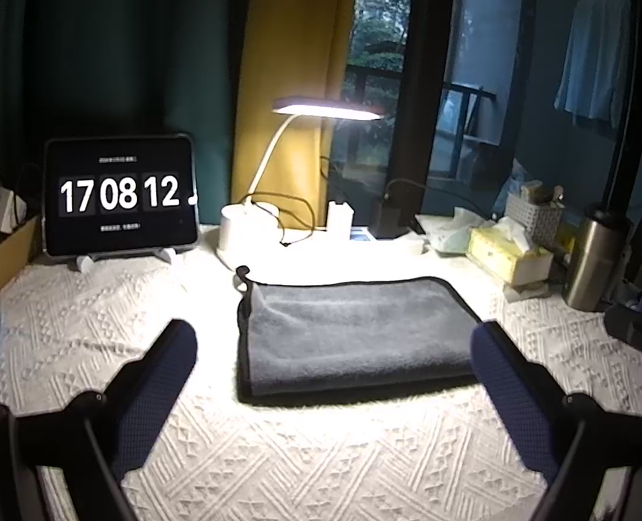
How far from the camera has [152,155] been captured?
52.0 centimetres

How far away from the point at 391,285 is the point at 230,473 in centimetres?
35.5

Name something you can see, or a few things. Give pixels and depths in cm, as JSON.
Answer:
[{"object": "white textured tablecloth", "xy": [274, 468], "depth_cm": 26.3}, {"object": "grey towel", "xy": [355, 336], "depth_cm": 41.7}]

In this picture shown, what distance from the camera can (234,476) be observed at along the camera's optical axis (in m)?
0.249

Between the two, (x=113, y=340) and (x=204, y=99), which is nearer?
(x=113, y=340)

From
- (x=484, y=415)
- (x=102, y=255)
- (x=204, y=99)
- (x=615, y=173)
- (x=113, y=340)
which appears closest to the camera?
(x=484, y=415)

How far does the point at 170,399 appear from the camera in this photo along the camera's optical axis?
9.7cm

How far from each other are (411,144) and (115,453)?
763 millimetres

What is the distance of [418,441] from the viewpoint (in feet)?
0.981

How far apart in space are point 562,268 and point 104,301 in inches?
29.93

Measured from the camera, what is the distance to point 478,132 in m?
2.389

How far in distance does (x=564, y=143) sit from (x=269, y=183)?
6.650 ft

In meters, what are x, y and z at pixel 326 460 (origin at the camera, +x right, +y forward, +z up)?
(0.004, 0.276, -0.168)

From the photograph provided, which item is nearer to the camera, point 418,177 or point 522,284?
point 522,284

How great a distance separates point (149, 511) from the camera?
20.1cm

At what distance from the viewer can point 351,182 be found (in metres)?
0.837

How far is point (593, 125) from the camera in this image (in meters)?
1.539

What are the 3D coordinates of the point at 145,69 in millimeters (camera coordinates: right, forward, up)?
(-282, 477, 294)
